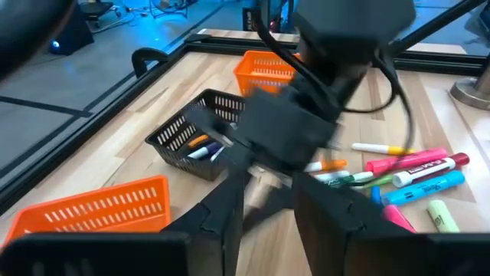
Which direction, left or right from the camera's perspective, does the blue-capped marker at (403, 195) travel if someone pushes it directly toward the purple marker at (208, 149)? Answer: Left
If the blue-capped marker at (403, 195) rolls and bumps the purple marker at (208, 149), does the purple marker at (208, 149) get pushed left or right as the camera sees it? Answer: Left
